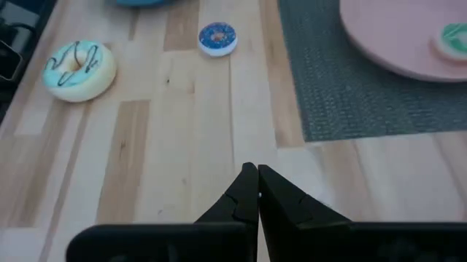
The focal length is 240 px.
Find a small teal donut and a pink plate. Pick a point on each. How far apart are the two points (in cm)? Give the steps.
Small teal donut: at (82, 53), depth ≈ 28.4 cm
Pink plate: at (391, 26), depth ≈ 29.3 cm
Difference in the image plane ≈ 38.3 cm
Depth difference = 29.3 − 28.4 = 0.9 cm
Straight-line distance = √(difference in the image plane² + depth difference²) = √(38.3² + 0.9²) = 38.3 cm
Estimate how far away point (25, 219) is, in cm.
22.7
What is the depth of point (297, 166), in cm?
23.1
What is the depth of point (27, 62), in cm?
32.1
